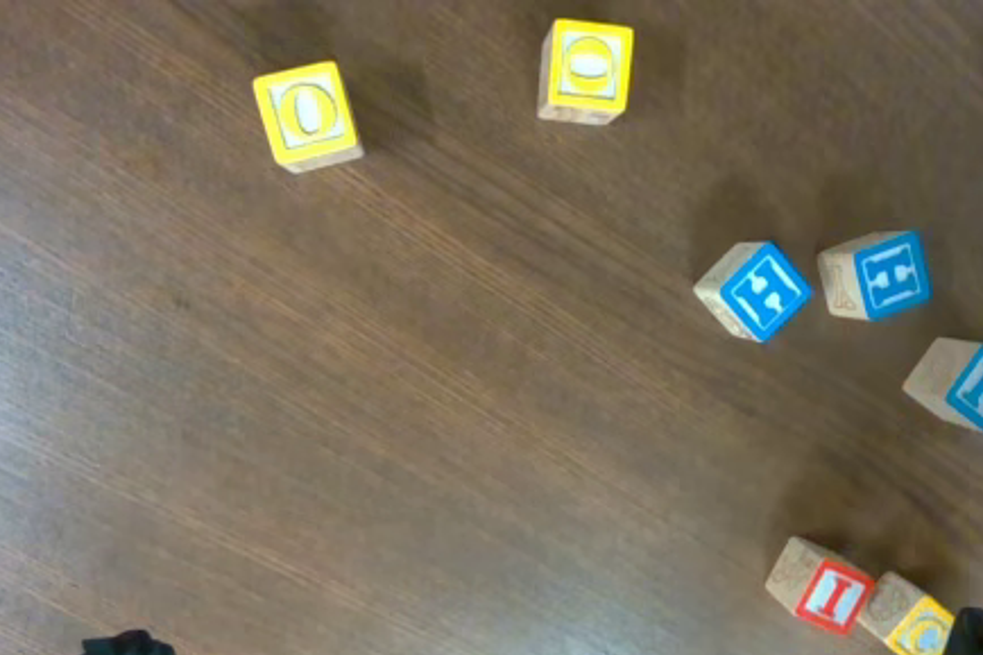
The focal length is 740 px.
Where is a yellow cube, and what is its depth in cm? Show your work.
Pixel: (587, 46)
Edge pixels: (543, 68), (628, 76)
Span in the image = √((628 - 543)² + (76 - 68)²) = 85 px
Real span ≈ 3.2 cm
Depth = focal length × real span / span in the image = 740 × 3.2 / 85 = 27.9 cm
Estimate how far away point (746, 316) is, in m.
0.300
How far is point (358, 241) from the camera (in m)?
0.303
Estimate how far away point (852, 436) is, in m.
0.350
